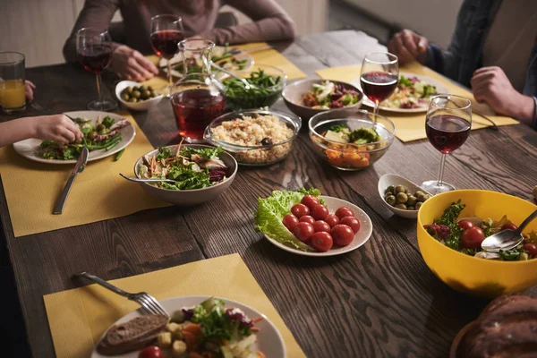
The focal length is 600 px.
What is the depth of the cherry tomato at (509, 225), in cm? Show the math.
Endpoints: (501, 227), (517, 227)
True size ≈ 3.2 cm
Size in pixels = 517 − 501 = 16 px
Distance = focal length × true size / size in pixels = 600 × 3.2 / 16 = 120.0 cm
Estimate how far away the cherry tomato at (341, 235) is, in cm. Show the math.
Endpoints: (331, 235), (354, 235)
True size ≈ 5.0 cm
Size in pixels = 354 − 331 = 23 px
Distance = focal length × true size / size in pixels = 600 × 5.0 / 23 = 130.4 cm
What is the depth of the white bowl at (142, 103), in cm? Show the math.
Endpoints: (115, 85), (164, 97)
True size ≈ 16.5 cm
Size in pixels = √((164 − 115)² + (97 − 85)²) = 50 px
Distance = focal length × true size / size in pixels = 600 × 16.5 / 50 = 198.0 cm
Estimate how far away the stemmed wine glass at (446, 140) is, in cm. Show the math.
Endpoints: (450, 94), (443, 192)
True size ≈ 23.7 cm
Size in pixels = √((450 − 443)² + (192 − 94)²) = 98 px
Distance = focal length × true size / size in pixels = 600 × 23.7 / 98 = 145.1 cm
